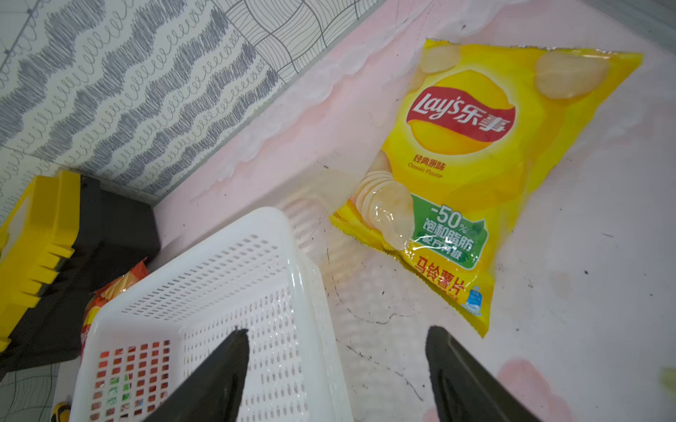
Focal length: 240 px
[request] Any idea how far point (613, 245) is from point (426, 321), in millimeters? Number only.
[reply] 149
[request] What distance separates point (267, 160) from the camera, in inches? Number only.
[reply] 15.8
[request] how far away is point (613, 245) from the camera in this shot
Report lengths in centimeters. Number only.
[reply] 17.6
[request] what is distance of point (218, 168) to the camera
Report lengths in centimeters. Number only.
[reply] 46.9
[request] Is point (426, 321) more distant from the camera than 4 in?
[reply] yep
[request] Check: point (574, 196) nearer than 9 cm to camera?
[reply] nope
